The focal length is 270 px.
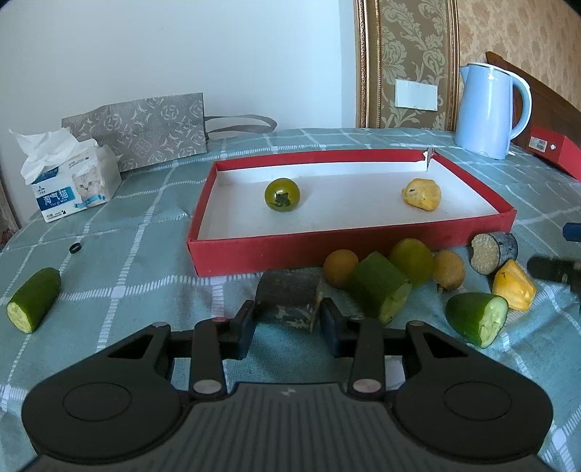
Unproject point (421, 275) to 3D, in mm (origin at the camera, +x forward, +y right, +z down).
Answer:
(170, 91, 23)

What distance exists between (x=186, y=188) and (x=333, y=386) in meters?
0.343

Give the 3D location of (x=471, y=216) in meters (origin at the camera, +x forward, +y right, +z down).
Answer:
(0.266, 0.214, -0.030)

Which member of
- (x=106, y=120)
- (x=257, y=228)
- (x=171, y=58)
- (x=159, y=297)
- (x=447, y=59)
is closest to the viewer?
(x=159, y=297)

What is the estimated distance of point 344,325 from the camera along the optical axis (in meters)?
0.106

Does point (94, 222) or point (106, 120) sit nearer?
point (94, 222)

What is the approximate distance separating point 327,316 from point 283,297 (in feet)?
0.098

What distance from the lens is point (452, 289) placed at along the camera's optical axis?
0.567ft

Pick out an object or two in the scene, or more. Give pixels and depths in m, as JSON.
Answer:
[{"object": "green tomato", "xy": [282, 194], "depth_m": 0.256}, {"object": "dark chunk", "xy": [289, 298], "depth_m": 0.140}, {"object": "red tray", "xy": [254, 251], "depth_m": 0.192}, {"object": "green wedge", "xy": [381, 287], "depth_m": 0.149}, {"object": "orange ball", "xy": [340, 268], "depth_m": 0.181}, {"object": "yellow-green fruit", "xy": [411, 260], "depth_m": 0.171}]

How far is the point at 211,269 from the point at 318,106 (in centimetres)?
72.7

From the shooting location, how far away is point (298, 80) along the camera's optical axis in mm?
705

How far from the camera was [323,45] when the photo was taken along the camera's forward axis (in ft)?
2.155

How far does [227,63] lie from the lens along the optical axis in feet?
2.077

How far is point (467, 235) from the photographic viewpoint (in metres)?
0.212

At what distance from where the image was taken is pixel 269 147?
0.485 meters

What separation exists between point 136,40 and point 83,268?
708mm

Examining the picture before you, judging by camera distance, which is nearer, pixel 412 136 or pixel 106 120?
pixel 106 120

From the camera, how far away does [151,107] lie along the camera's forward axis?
0.400 meters
